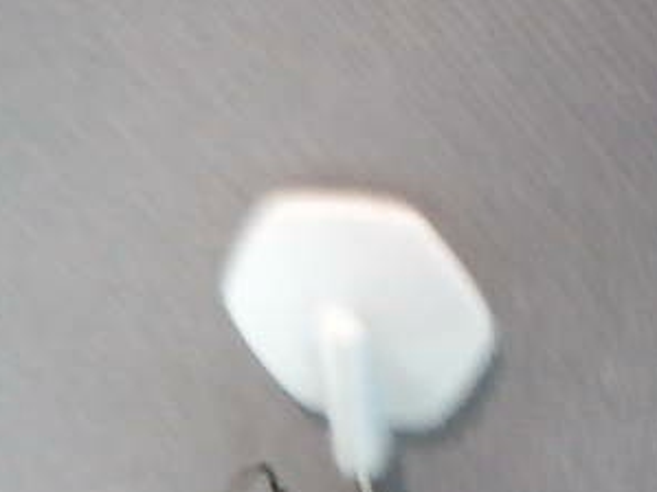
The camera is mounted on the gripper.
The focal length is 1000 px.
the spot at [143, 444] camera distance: 14.0cm.
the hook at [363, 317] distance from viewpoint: 11.0cm.
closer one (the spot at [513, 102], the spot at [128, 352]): The spot at [513, 102].
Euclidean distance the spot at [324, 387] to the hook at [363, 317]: 1.2cm.
